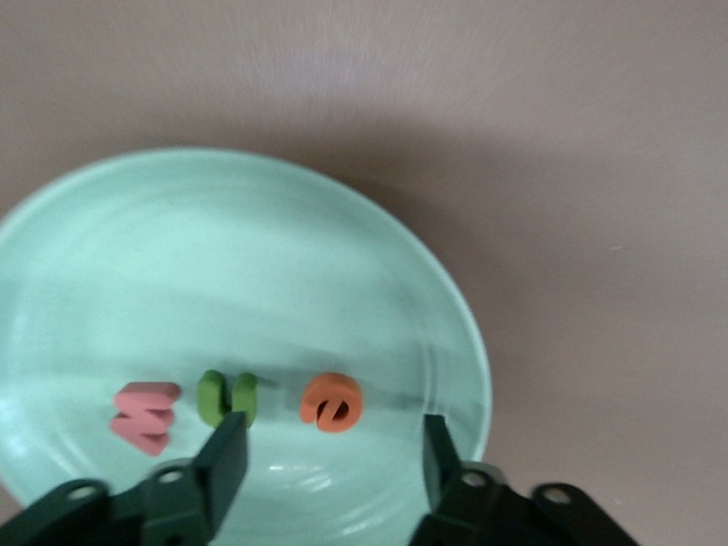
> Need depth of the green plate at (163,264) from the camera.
168 mm.
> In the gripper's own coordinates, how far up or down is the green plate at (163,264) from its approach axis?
Go 63 mm up.
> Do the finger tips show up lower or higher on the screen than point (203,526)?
In the image, the finger tips appear higher than point (203,526).
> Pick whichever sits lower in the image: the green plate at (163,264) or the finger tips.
The finger tips are lower in the image.
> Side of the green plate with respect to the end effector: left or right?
The answer is left.
